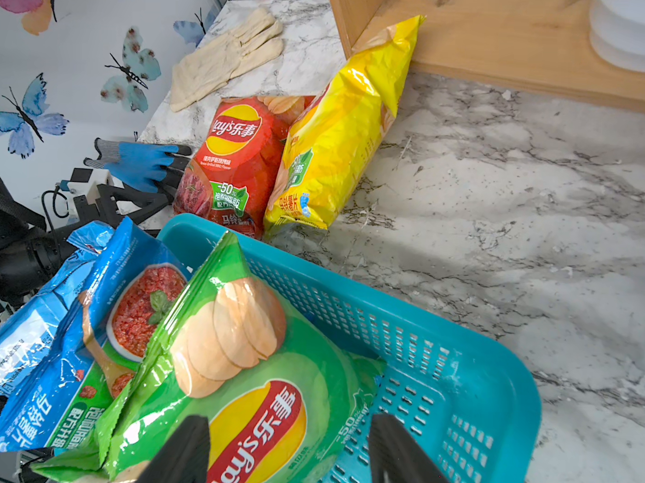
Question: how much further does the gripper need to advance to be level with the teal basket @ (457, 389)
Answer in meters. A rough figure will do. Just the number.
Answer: 0.12

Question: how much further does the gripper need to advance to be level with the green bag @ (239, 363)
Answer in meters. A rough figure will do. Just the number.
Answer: 0.06

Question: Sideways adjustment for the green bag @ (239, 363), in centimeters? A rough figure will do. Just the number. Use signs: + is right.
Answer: -2

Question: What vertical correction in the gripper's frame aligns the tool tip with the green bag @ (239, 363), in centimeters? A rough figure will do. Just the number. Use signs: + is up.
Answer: -4

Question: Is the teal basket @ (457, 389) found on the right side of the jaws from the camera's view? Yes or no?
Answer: yes

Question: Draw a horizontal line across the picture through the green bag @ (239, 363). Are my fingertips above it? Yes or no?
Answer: no

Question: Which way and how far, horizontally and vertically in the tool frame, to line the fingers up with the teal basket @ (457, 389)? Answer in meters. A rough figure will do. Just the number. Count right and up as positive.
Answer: (0.14, -0.11)

